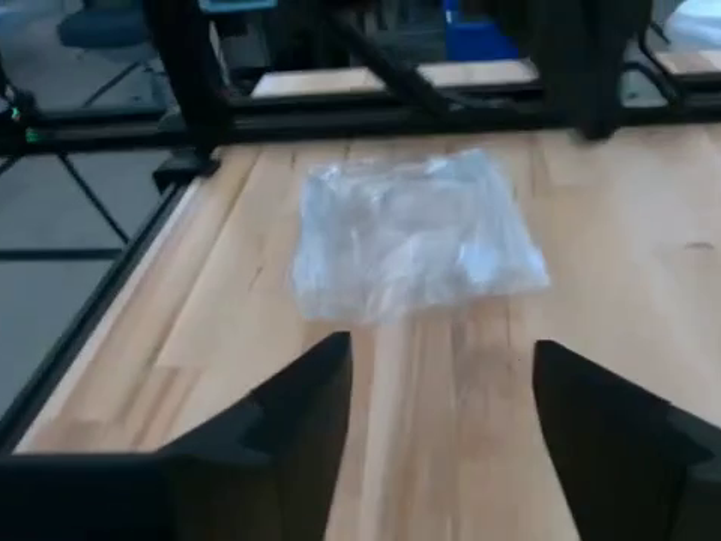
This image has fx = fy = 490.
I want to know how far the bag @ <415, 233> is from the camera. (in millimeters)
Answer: Roughly 347 mm.
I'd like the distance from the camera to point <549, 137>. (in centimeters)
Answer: The depth is 43.1 cm.
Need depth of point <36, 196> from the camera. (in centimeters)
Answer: Approximately 221.6 cm.
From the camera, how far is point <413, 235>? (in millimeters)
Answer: Its depth is about 346 mm.
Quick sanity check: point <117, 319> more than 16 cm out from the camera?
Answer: Yes.
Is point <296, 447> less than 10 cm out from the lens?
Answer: Yes.
